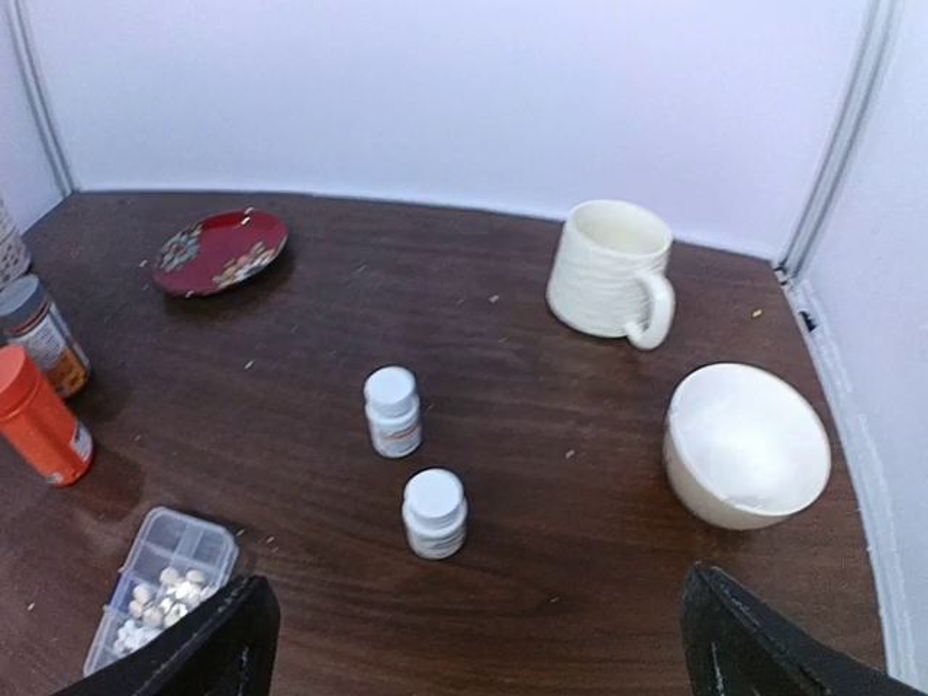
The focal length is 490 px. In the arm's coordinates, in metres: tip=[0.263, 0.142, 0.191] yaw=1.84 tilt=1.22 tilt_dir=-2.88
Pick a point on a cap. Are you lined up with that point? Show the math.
Cap: pixel (392, 384)
Spot straight below the gripper: (472, 694)
Error right in the picture: about -0.048 m
Error up in the picture: about 0.170 m
Picture right, in the arm's axes = (cos(yaw), sin(yaw)) = (cos(1.84), sin(1.84)) = (-0.266, 0.964)
Picture up, in the arm's axes = (-sin(yaw), cos(yaw)) = (-0.964, -0.266)
Move = error right * picture right + error up * picture up = -0.048 * (-0.266, 0.964) + 0.170 * (-0.964, -0.266) = (-0.151, -0.091) m
Target = tip + move = (0.263, 0.142) + (-0.151, -0.091) = (0.112, 0.051) m
Distance to move = sqrt((-0.151)^2 + (-0.091)^2) = 0.176 m
Lined up (within 0.02 m)? 0.176 >= 0.02, so no
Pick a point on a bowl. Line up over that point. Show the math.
Bowl: pixel (746, 442)
Spot straight below the gripper: (472, 694)
Error right in the picture: about 0.198 m
Error up in the picture: about 0.147 m
Picture right, in the arm's axes = (cos(yaw), sin(yaw)) = (cos(1.84), sin(1.84)) = (-0.266, 0.964)
Picture up, in the arm's axes = (-sin(yaw), cos(yaw)) = (-0.964, -0.266)
Move = error right * picture right + error up * picture up = 0.198 * (-0.266, 0.964) + 0.147 * (-0.964, -0.266) = (-0.194, 0.152) m
Target = tip + move = (0.263, 0.142) + (-0.194, 0.152) = (0.069, 0.294) m
Distance to move = sqrt((-0.194)^2 + 0.152^2) = 0.246 m
Lined up before the move (within 0.02 m)? 0.246 >= 0.02, so no
